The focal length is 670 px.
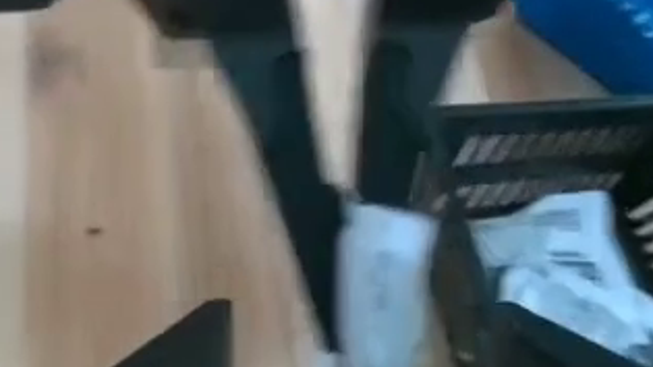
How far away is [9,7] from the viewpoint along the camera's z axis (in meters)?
0.145

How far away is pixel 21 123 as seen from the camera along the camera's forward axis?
0.216m

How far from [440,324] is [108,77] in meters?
0.140

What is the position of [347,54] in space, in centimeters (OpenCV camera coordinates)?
(0.8, -5.0, 26.7)

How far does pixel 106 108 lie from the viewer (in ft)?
0.744

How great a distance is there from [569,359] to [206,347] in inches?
1.78

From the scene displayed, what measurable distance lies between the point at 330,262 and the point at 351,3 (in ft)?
0.634

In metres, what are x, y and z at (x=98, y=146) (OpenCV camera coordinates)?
(-0.075, -0.012, 0.219)

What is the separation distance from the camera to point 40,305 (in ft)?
0.615

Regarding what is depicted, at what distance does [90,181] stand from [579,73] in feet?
0.676

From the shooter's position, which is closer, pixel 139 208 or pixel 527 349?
pixel 527 349

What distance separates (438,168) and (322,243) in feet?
0.280

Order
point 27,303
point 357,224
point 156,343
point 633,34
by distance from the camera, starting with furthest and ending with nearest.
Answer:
point 633,34, point 27,303, point 357,224, point 156,343

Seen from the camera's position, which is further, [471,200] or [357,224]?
[471,200]

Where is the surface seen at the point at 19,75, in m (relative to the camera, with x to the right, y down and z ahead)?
(-0.104, -0.036, 0.225)

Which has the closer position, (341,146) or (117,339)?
(117,339)

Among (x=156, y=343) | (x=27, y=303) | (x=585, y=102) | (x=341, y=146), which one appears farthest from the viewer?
(x=341, y=146)

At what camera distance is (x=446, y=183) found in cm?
18.5

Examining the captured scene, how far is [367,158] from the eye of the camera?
0.114m

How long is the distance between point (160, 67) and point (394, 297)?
165mm

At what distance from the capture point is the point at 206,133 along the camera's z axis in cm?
23.2

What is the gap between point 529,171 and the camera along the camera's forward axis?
8.78 inches

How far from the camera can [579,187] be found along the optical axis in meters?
0.240
